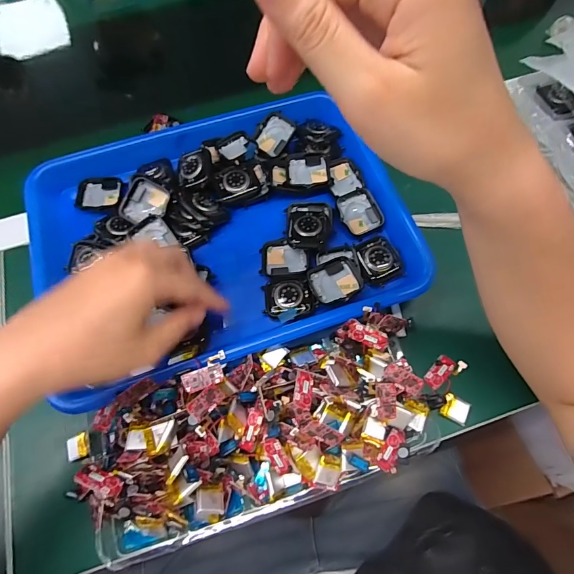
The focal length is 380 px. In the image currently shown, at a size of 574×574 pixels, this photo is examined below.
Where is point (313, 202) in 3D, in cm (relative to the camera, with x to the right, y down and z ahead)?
(2.5, -7.9, 35.0)

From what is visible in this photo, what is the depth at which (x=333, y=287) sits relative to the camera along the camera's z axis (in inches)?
12.65

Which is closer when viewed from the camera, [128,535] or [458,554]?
[128,535]

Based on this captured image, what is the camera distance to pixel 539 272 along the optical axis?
7.40 inches

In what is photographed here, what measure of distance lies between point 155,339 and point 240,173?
191 millimetres

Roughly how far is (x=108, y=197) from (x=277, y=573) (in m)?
0.435

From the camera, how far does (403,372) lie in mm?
281

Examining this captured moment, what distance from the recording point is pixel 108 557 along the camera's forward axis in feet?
0.880

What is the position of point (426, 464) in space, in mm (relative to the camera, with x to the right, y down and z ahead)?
(174, 221, 470)

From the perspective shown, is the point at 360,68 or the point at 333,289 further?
the point at 333,289

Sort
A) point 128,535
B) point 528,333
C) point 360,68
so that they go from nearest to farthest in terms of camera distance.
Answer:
point 360,68
point 528,333
point 128,535

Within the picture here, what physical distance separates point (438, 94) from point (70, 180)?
0.356 metres

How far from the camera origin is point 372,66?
0.130 m

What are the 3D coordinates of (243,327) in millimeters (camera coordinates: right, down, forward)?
(-37, 34, 319)

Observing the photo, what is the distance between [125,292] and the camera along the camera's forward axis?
0.686ft

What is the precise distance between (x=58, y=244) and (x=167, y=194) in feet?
0.349

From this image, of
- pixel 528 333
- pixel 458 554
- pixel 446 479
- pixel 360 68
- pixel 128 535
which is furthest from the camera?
pixel 446 479

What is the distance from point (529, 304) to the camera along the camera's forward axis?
0.691ft

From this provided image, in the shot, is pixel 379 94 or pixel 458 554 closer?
pixel 379 94

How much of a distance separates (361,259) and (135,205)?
0.695 ft

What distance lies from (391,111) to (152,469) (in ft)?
0.869

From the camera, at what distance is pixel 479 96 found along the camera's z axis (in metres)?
0.132

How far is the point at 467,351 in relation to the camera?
317 mm
